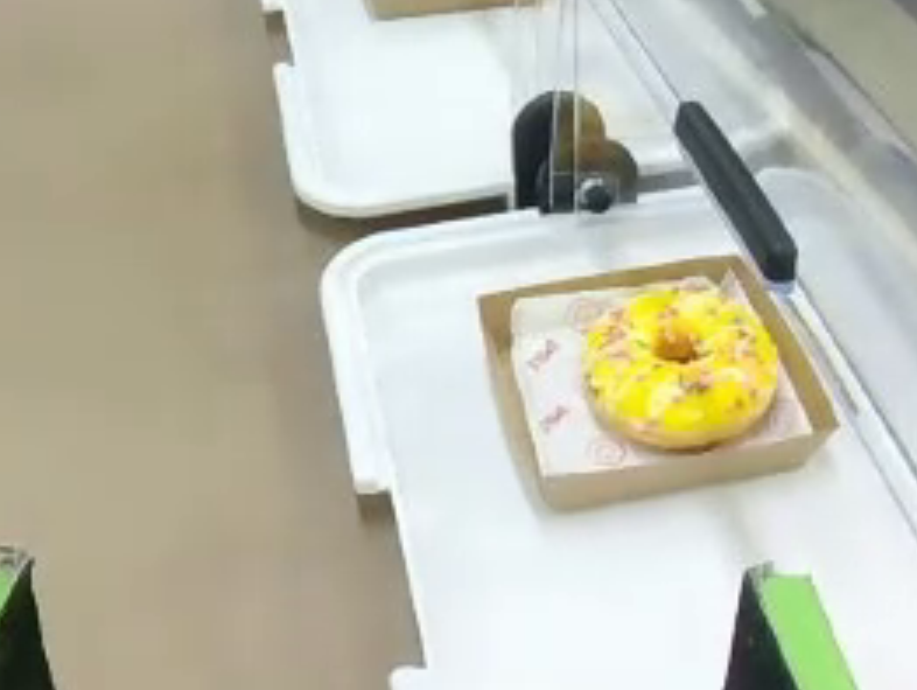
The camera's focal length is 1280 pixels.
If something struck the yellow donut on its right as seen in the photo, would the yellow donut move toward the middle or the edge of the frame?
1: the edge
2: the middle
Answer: 2
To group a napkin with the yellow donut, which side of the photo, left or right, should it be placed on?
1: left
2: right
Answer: 2
